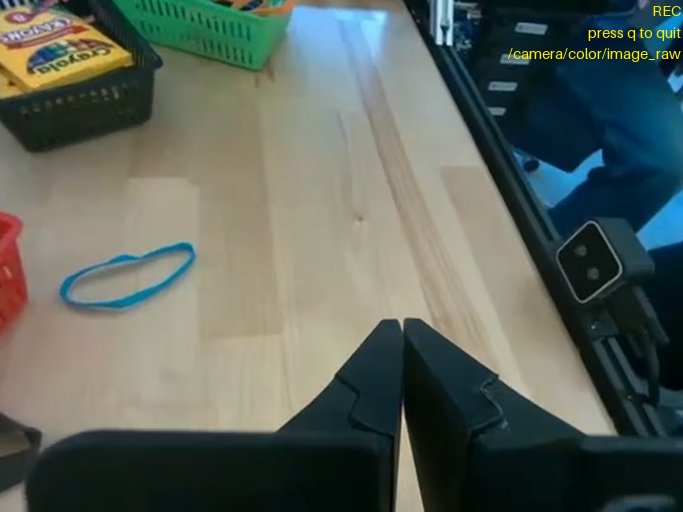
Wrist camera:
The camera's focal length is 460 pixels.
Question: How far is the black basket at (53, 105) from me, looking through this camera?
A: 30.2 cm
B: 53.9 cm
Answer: A

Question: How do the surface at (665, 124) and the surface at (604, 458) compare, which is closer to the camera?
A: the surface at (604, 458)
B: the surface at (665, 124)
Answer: A

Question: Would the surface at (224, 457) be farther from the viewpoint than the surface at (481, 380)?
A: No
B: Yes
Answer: A

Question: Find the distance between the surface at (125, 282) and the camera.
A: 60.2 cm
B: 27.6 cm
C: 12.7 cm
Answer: B

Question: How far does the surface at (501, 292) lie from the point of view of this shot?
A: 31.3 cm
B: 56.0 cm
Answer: A

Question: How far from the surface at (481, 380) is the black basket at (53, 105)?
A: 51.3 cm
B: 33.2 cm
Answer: B

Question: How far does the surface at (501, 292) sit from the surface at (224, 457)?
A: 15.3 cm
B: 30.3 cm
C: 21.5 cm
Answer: B

